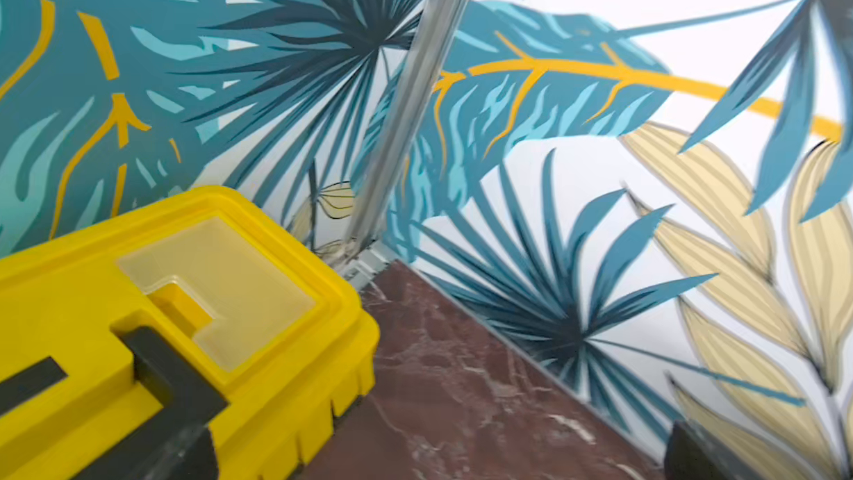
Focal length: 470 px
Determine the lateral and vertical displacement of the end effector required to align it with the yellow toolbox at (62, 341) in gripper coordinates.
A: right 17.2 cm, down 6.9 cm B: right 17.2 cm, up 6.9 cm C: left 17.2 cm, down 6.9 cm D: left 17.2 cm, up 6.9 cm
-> C
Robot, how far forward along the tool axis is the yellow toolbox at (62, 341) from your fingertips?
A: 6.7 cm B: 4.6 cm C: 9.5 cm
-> C
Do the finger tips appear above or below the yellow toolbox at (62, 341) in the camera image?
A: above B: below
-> B
